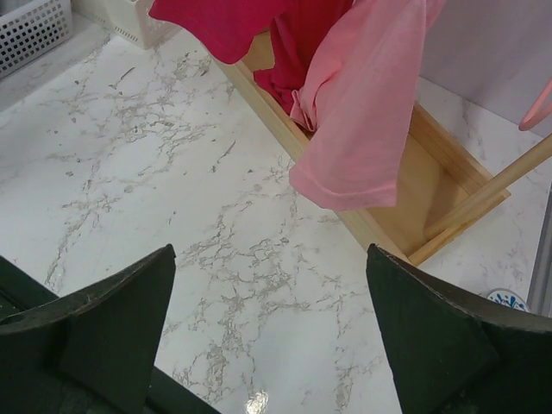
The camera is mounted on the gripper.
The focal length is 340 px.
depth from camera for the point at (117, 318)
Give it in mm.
94 millimetres
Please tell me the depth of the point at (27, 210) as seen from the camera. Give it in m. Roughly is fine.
0.47 metres
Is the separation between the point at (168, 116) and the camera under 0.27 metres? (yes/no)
no
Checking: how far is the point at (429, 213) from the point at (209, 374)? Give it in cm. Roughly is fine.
40 centimetres
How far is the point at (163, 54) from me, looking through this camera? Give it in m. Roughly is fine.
0.64 metres
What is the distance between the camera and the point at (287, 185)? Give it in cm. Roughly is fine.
54 centimetres
